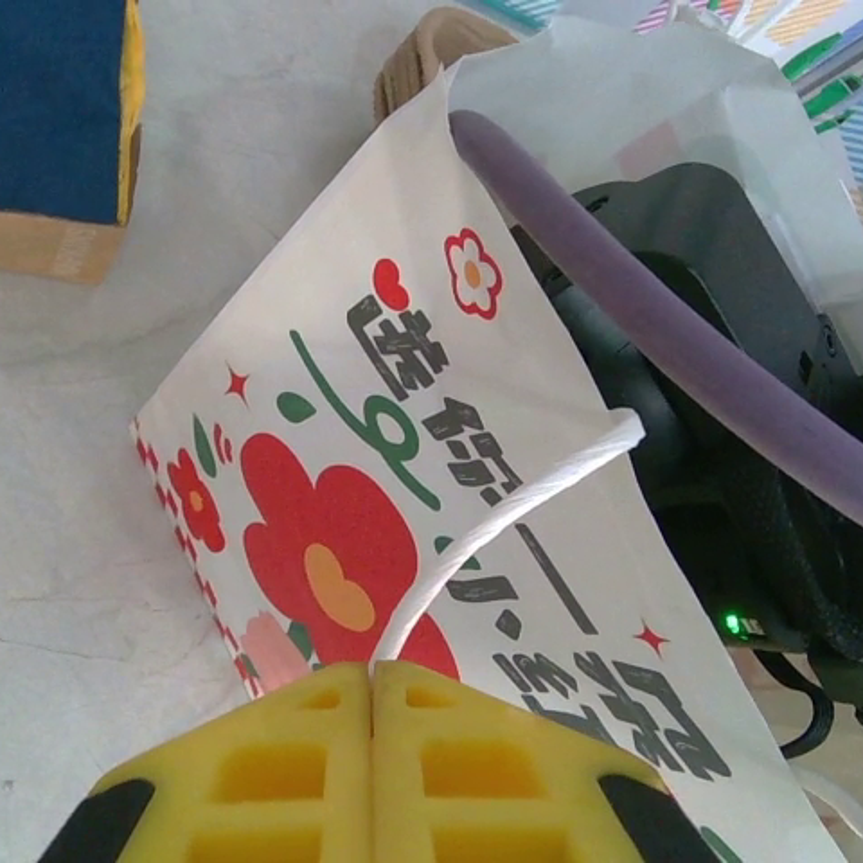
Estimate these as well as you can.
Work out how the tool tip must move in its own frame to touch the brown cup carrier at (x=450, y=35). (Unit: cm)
In the end effector's own frame, reaching the brown cup carrier at (x=450, y=35) takes a move of 5.1 cm right, 10.3 cm up and 41.1 cm forward.

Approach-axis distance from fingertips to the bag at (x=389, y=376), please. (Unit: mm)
Counting only the direction the gripper points, the bag at (x=389, y=376) is ahead of the jaw tips by 74 mm.

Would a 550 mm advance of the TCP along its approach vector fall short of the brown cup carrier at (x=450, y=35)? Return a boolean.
false

